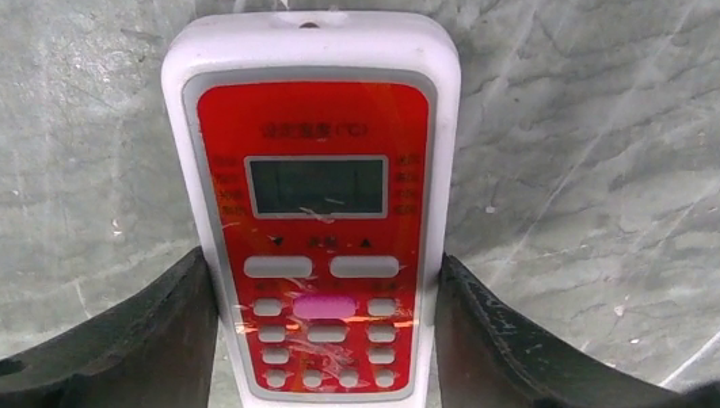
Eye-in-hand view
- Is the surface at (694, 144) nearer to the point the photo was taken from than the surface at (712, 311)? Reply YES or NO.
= YES
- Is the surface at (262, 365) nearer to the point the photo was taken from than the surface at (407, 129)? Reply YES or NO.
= NO
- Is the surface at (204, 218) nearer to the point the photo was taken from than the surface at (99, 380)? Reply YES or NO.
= NO
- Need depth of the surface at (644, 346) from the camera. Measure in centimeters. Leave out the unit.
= 18.2
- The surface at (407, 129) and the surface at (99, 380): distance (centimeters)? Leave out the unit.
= 6.4
